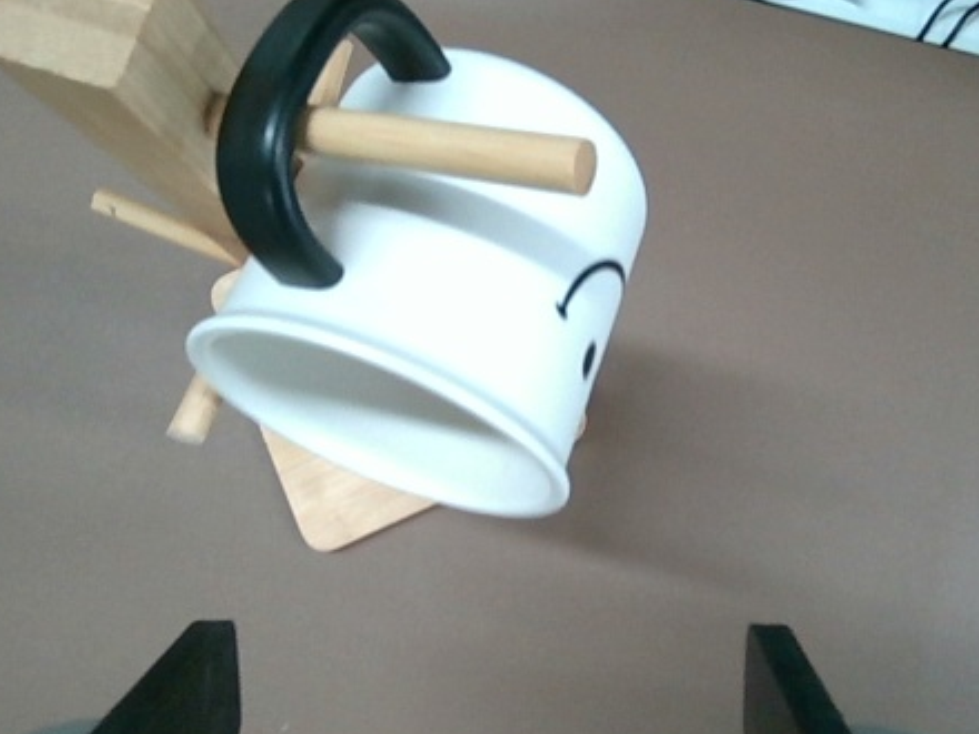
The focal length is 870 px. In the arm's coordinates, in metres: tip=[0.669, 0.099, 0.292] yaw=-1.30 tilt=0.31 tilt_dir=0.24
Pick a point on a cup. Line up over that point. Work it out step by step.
Cup: at (439, 323)
Going straight down, the gripper lands at: (525, 586)
Offset right in the picture ≈ -0.011 m
Offset up in the picture ≈ 0.069 m
Picture right, in the arm's axes = (cos(yaw), sin(yaw)) = (cos(-1.30), sin(-1.30)) = (0.267, -0.964)
Picture up, in the arm's axes = (-sin(yaw), cos(yaw)) = (0.964, 0.267)
Move = offset right * picture right + offset up * picture up = -0.011 * (0.267, -0.964) + 0.069 * (0.964, 0.267) = (0.064, 0.029) m
Target = tip + move = (0.669, 0.099) + (0.064, 0.029) = (0.733, 0.128) m
Distance to move = sqrt(0.064^2 + 0.029^2) = 0.070 m
Lined up to begin with (within 0.02 m)? 0.070 >= 0.02, so no
